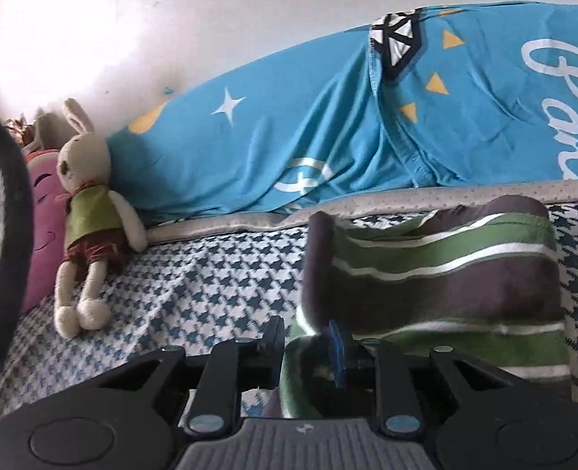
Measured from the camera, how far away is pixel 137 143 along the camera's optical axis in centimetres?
45.5

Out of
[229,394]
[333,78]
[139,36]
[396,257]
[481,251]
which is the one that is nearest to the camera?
[229,394]

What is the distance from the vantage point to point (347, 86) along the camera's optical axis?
0.28 meters

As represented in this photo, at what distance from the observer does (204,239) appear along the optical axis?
1.299 ft

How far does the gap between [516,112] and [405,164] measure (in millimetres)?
115

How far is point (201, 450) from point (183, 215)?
1.406 ft

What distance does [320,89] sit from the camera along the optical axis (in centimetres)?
30.0

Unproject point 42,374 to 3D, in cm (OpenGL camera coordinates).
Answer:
(-31.0, -16.8, -30.6)

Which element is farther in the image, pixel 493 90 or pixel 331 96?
pixel 331 96

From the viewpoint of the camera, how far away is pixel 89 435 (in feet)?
0.15

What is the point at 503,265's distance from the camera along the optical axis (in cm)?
15.5

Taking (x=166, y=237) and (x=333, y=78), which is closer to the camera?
(x=333, y=78)

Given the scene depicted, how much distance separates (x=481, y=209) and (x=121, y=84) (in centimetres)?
58.0

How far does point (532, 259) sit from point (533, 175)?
5.18 inches

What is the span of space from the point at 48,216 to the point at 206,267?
359mm

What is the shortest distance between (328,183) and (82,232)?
1.098ft

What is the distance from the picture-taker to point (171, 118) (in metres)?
0.41

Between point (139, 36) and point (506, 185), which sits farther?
point (139, 36)

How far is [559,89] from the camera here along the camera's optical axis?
0.19 meters

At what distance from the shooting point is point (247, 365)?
0.09 m

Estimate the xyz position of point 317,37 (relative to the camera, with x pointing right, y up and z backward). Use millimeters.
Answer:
(31, 228, -338)

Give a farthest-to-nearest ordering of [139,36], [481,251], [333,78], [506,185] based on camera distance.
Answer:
[139,36], [333,78], [506,185], [481,251]

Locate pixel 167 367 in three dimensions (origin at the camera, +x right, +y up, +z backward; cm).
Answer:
(-3.1, -3.3, -7.6)
